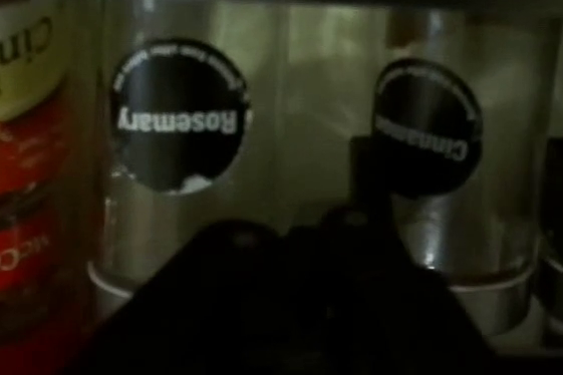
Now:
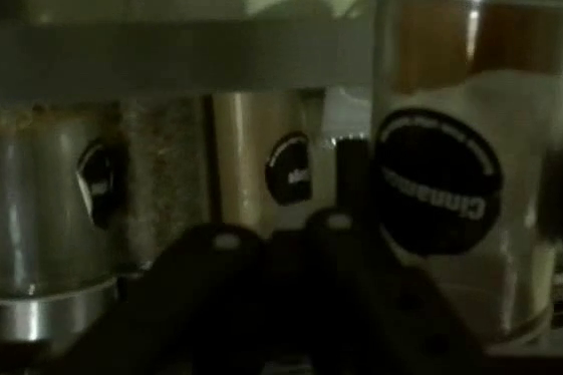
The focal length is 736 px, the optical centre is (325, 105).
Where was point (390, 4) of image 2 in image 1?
moved
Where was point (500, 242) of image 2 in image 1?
moved
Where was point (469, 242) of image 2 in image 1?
moved
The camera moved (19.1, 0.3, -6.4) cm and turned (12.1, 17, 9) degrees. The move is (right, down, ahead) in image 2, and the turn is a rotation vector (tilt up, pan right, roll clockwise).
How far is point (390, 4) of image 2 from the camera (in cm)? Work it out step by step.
Same point in image 1: it moved, so can't triangulate
Depth ≈ 14.4 cm
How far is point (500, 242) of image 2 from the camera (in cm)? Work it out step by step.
Same point in image 1: it moved, so can't triangulate
Depth ≈ 14.6 cm
